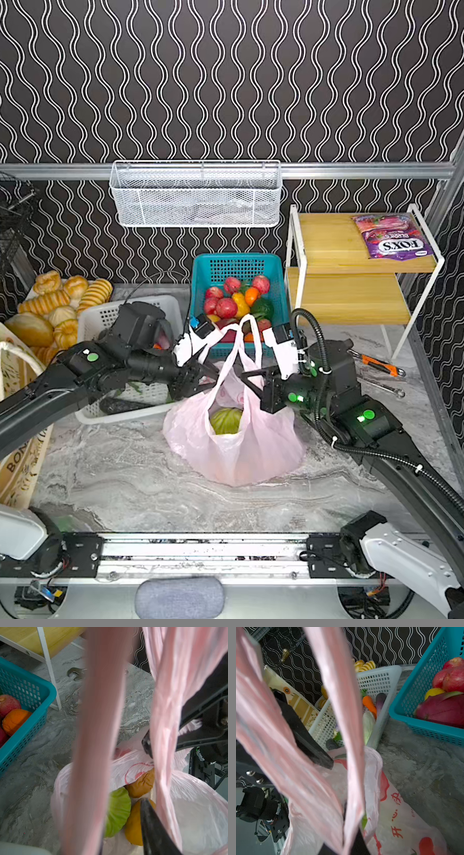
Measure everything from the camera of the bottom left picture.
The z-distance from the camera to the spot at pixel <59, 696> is 420 mm.
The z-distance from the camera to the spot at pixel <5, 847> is 191 mm.
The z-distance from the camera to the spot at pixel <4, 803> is 295 mm.
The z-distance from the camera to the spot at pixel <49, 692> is 294 mm.
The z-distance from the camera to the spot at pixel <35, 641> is 265 mm.
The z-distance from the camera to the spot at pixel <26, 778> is 319 mm.
